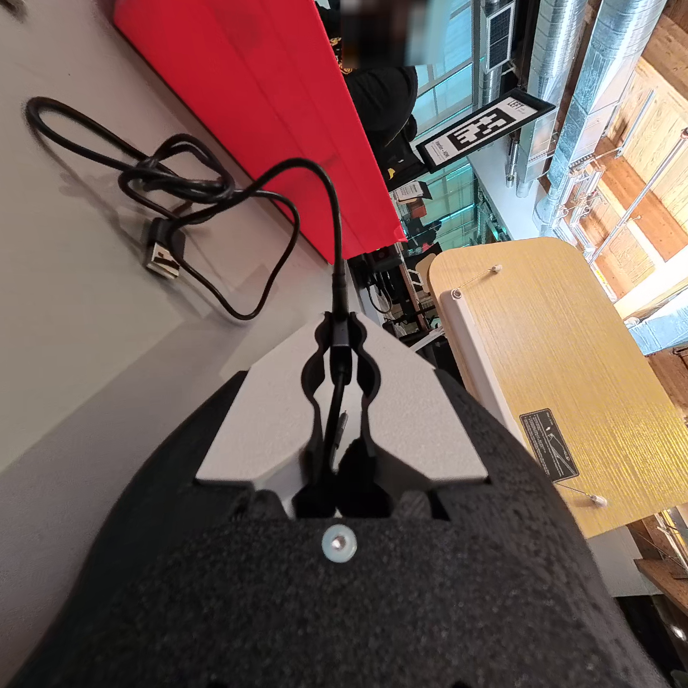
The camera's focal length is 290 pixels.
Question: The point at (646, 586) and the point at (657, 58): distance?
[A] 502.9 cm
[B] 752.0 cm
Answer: [B] 752.0 cm

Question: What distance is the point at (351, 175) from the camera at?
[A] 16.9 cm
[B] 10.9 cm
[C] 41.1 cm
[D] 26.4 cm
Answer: [D] 26.4 cm

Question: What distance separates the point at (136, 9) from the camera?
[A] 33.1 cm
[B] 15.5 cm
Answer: [B] 15.5 cm

